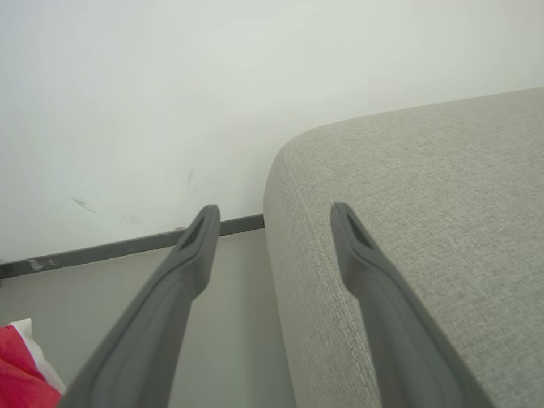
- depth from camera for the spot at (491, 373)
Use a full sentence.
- The distance from the camera to the spot at (491, 373) comes out to 122 millimeters.
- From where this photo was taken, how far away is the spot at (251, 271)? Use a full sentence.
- The camera is separated from the spot at (251, 271) by 661 millimeters.
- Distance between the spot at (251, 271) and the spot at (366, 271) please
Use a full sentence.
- Between the spot at (251, 271) and the spot at (366, 271), the distance is 604 millimeters.
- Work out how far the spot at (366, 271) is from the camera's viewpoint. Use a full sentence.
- The spot at (366, 271) lies at roughly 79 millimeters from the camera.
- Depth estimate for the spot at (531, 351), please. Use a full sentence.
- The spot at (531, 351) is at a depth of 123 millimeters.
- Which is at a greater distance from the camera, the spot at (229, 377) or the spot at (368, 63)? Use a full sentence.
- Of the spot at (229, 377) and the spot at (368, 63), the camera is farther from the spot at (368, 63).
